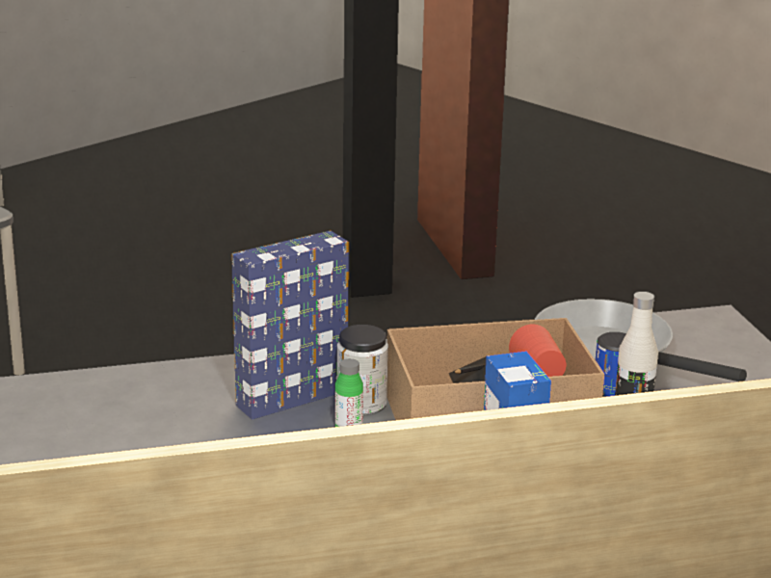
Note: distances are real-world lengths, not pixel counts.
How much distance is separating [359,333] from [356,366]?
9.7 cm

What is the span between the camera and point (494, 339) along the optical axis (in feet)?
8.046

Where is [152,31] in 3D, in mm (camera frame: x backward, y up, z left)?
(-5797, 998, 901)

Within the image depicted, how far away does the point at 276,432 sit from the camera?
7.697 ft

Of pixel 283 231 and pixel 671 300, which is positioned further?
pixel 283 231

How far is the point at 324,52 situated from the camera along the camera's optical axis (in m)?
6.495

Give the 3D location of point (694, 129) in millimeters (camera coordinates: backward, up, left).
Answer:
(-5797, 617, -1196)

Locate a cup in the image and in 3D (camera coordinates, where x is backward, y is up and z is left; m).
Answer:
(539, 349), at (-2.330, -0.094, -0.239)

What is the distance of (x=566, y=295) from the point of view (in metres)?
4.580

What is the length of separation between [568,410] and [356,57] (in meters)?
2.621

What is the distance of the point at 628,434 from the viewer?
1778 millimetres

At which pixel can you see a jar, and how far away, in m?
[369, 359], 2.355 m

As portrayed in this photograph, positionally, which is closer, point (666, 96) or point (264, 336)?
point (264, 336)

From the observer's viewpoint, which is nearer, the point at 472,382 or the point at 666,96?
the point at 472,382

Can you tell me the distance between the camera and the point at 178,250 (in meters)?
4.834

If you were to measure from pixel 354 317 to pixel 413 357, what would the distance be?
1.977 meters

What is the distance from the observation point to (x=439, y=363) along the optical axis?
245.2 cm

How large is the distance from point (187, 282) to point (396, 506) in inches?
116.33

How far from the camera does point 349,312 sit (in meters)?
4.440
